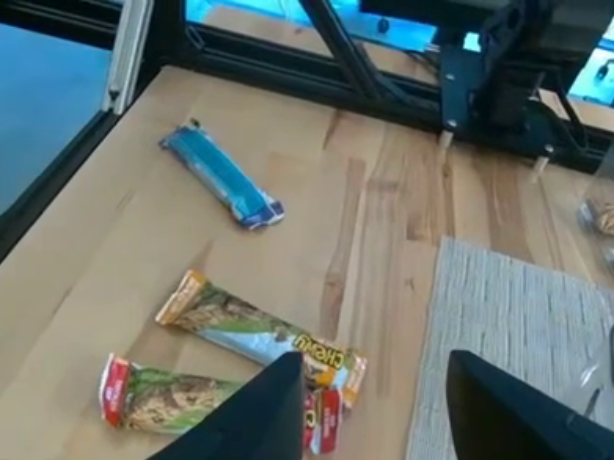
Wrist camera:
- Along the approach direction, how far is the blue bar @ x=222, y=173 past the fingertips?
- Roughly 32.3 cm
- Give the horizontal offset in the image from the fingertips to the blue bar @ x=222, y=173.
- 9.7 cm to the left
